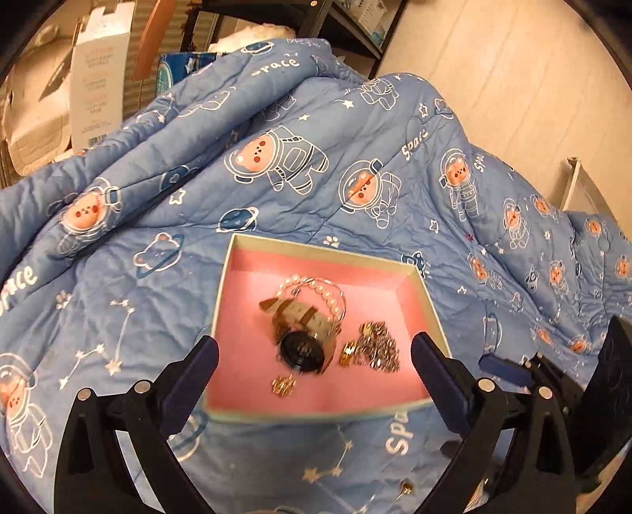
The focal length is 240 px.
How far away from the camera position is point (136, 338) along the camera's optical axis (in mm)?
150

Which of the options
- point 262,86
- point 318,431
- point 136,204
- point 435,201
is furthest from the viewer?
point 435,201

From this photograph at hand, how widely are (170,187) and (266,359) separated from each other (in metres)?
0.219

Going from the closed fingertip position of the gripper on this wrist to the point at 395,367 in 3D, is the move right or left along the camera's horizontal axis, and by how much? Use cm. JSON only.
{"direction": "right", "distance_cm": 7.9}

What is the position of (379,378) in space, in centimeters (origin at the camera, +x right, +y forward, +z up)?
(6.1, 20.6, -10.6)

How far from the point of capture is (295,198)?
27.8cm

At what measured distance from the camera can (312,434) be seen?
0.503ft

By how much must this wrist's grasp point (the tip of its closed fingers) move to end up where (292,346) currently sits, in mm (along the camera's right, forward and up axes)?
(-19, 64, -32)

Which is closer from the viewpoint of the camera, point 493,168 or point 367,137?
point 367,137

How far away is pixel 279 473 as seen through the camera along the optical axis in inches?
4.88

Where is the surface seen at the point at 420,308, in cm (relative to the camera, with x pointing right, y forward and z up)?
(11.2, 24.0, -4.5)

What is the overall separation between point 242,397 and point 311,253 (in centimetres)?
14.3

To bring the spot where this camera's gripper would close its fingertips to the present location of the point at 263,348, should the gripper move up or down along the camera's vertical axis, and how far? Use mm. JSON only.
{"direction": "down", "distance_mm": 34}

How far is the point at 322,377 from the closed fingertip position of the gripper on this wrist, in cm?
8.6

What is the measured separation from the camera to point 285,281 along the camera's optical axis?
24.9cm

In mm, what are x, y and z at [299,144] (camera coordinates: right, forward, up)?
(-18, 243, 134)

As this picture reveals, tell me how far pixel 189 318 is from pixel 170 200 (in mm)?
140

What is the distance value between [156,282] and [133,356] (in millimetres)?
76

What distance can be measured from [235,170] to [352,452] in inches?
11.50

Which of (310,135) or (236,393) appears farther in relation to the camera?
(310,135)

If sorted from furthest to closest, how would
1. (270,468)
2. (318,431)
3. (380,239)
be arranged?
(380,239) → (318,431) → (270,468)

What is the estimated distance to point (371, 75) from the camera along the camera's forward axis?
0.945 m

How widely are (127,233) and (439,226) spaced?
1.526 feet

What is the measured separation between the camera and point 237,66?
26.2 cm

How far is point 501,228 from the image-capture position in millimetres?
387

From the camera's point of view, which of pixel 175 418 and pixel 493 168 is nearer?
pixel 175 418

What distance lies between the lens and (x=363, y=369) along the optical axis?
208mm
